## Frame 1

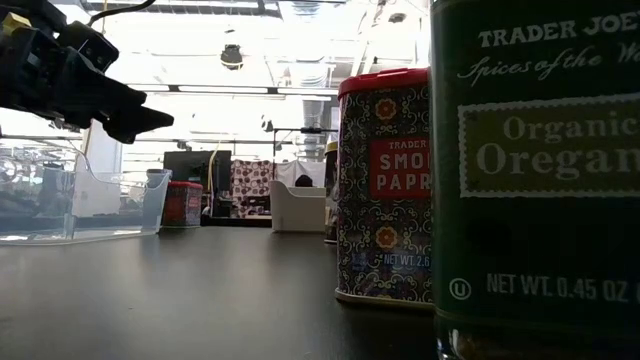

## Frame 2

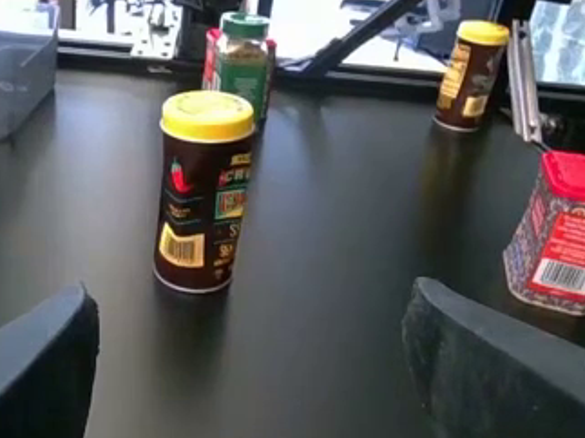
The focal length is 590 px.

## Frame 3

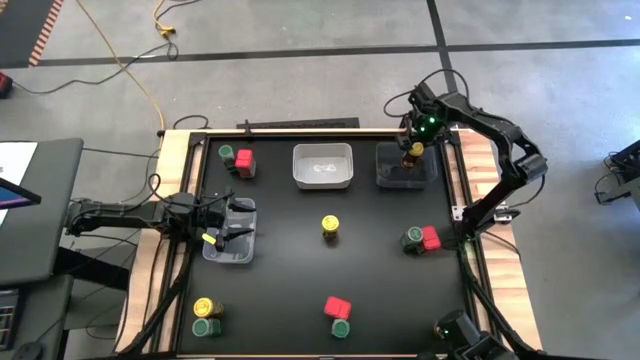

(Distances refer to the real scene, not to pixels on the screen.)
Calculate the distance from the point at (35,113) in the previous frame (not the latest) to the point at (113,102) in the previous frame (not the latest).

The point at (35,113) in the previous frame (not the latest) and the point at (113,102) in the previous frame (not the latest) sit about 8.7 centimeters from each other.

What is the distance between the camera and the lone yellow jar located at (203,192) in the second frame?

From the look of it, the lone yellow jar located at (203,192) in the second frame is 32.3 centimeters from the camera.

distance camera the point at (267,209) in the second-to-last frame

Looking through the camera, the point at (267,209) in the second-to-last frame is about 48.2 centimeters away.

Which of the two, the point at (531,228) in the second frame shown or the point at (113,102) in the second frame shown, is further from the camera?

Between the point at (531,228) in the second frame shown and the point at (113,102) in the second frame shown, the more distant from the lens is the point at (113,102) in the second frame shown.

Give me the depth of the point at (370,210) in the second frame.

Looking through the camera, the point at (370,210) in the second frame is about 50.7 centimeters away.

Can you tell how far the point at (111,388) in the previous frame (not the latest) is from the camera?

The distance between the lens and the point at (111,388) in the previous frame (not the latest) is 29.3 centimeters.

